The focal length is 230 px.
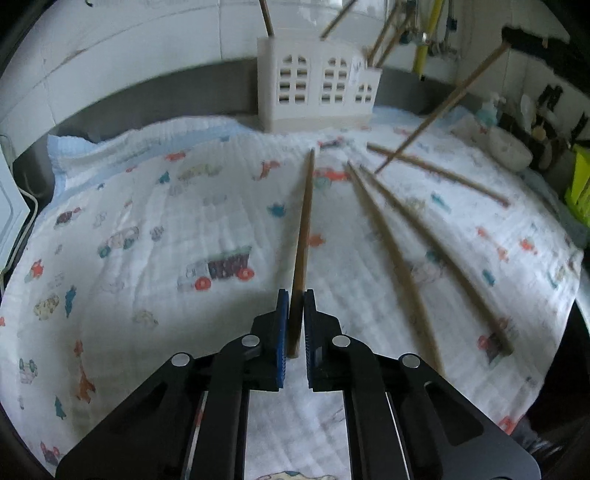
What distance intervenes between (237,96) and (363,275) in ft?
1.101

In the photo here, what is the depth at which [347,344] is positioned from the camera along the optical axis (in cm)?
7.4

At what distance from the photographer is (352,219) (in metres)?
0.187

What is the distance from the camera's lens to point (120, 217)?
18.1 centimetres

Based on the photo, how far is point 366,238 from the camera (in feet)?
0.568

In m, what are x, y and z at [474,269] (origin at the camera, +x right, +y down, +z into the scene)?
(0.155, 0.027, 0.153)

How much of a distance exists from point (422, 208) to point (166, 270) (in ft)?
0.766

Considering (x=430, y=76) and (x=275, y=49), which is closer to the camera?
(x=275, y=49)

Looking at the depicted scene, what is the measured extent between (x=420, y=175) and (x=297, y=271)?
0.210m

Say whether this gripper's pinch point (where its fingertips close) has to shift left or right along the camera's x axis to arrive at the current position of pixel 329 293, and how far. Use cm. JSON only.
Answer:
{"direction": "right", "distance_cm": 2.1}

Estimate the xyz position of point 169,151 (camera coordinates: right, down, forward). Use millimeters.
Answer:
(-180, -123, 269)

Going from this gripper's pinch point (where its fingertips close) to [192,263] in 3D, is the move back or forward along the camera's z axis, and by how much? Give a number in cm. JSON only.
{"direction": "forward", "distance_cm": 2.1}

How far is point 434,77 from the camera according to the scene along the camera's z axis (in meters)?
0.414

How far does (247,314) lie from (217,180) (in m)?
0.148

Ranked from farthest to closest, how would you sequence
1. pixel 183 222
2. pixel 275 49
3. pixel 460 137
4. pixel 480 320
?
pixel 460 137 → pixel 275 49 → pixel 183 222 → pixel 480 320

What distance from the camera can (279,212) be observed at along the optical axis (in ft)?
0.622

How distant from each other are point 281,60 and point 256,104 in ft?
0.415

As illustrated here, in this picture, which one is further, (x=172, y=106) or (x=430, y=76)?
(x=430, y=76)

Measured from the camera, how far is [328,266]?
156mm

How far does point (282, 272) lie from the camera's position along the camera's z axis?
151 mm

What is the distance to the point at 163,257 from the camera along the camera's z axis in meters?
0.154

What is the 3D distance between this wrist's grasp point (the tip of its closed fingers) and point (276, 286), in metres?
0.019

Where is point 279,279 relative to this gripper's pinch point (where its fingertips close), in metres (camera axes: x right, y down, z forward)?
(-0.011, -0.008, 0.017)

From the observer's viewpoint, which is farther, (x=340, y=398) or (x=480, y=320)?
(x=480, y=320)

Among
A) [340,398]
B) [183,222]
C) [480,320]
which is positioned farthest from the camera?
[183,222]

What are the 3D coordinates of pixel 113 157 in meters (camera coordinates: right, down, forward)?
(-0.286, -0.126, 0.250)

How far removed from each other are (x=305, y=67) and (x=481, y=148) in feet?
1.428
